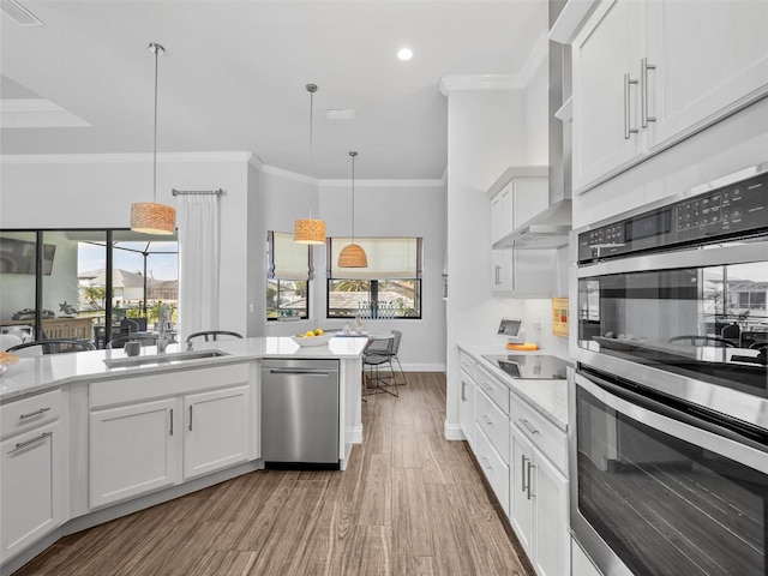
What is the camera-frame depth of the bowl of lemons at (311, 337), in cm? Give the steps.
Opposite edges: (295, 342), (329, 334)
Real span parallel to the image plane ≈ 28.8 cm
Apparent span = √((329 - 295)² + (342 - 334)²) = 35 px
Focal length ≈ 380 px
Distance from the camera = focal length × real span / apparent span = 380 × 28.8 / 35 = 312.7 cm
